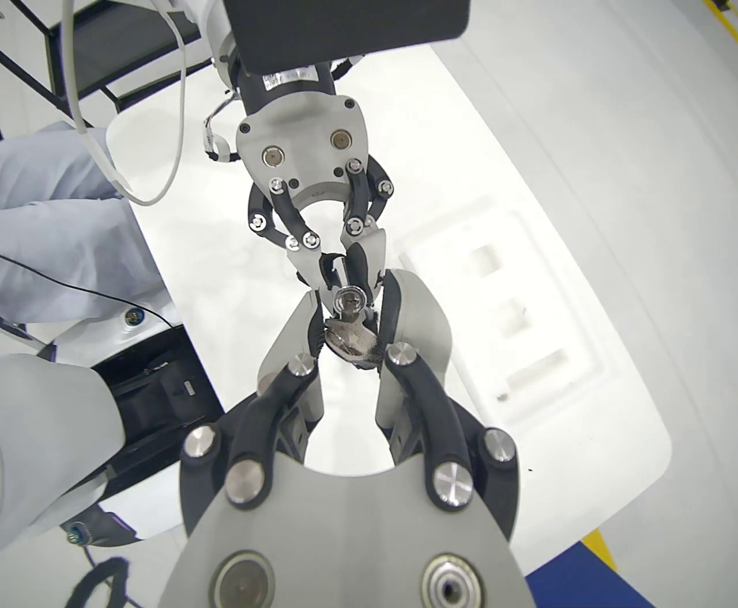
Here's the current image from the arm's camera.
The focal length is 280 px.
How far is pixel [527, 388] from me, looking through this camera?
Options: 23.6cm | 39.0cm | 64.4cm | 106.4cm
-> 39.0cm
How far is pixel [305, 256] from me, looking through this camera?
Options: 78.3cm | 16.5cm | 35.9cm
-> 16.5cm
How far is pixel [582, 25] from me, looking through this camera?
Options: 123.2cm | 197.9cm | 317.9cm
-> 123.2cm
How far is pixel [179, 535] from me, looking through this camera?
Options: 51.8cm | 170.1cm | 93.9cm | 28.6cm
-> 93.9cm
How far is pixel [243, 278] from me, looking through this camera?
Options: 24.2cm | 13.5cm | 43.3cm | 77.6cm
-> 43.3cm
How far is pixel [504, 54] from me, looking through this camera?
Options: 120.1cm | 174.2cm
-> 120.1cm
